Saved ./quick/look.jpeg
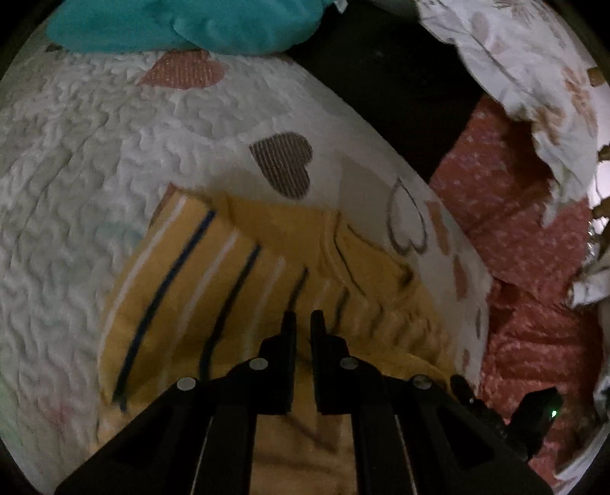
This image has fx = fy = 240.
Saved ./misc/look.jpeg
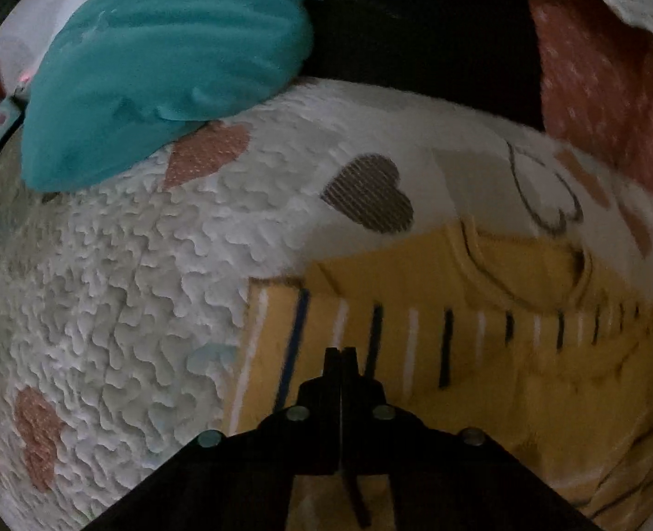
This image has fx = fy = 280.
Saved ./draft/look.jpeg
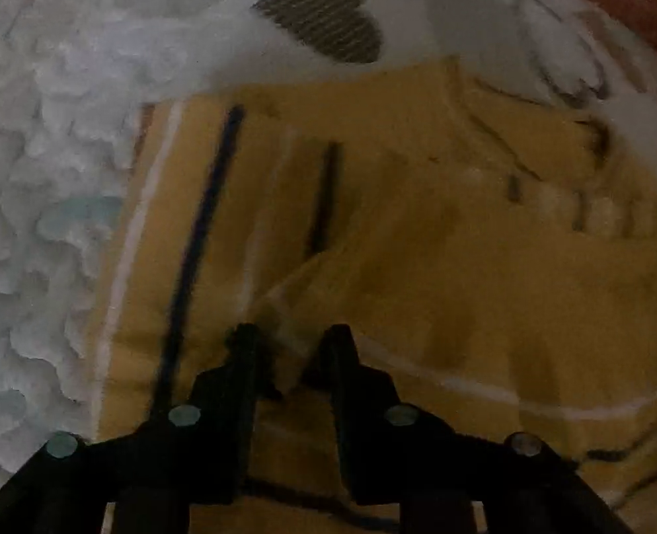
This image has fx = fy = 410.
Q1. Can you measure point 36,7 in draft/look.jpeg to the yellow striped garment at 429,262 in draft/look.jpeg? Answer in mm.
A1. 233mm

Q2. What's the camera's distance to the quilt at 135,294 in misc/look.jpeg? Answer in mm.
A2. 173mm

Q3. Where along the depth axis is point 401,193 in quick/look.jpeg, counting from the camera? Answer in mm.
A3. 315mm

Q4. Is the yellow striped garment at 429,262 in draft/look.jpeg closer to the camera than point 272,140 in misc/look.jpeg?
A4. Yes

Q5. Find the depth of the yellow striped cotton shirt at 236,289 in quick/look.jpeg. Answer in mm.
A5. 144mm

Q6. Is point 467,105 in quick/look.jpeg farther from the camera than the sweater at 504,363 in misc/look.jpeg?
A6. Yes

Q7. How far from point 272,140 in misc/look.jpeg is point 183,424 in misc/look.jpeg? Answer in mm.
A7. 235mm

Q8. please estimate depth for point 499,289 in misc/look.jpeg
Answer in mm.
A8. 161mm

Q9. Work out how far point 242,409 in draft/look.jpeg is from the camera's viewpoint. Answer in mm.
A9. 84mm

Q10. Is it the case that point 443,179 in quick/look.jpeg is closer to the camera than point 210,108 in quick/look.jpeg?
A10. No

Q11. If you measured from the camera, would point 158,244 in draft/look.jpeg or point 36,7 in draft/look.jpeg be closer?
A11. Point 158,244 in draft/look.jpeg

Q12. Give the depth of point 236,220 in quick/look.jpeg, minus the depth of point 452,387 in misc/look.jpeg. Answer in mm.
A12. 36mm

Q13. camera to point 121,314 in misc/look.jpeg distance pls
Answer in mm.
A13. 165mm

